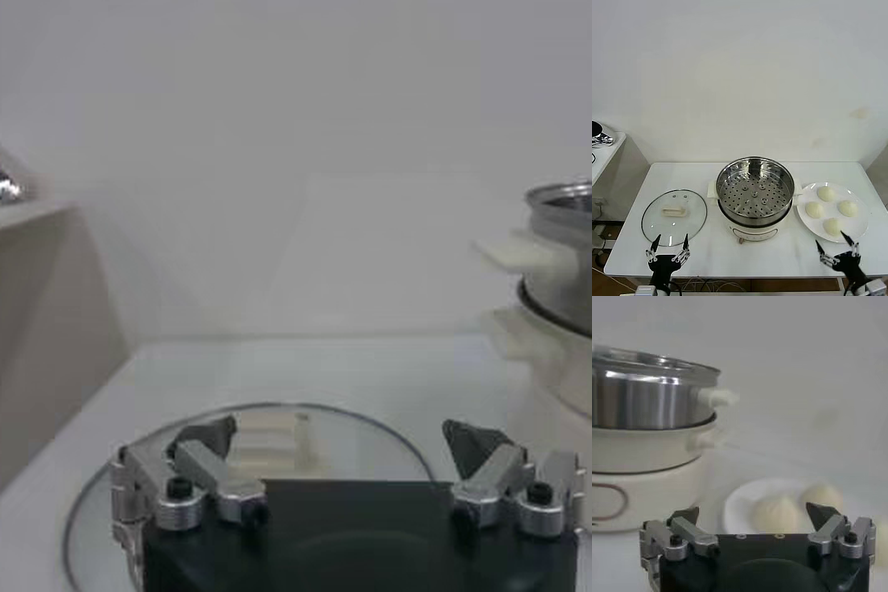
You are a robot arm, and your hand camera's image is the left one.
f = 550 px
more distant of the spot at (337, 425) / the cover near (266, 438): the spot at (337, 425)
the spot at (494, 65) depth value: 24.9 inches
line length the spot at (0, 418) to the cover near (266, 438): 24.2 inches
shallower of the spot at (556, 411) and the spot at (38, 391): the spot at (556, 411)
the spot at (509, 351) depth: 14.0 inches
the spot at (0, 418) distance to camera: 33.8 inches
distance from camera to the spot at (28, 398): 33.1 inches
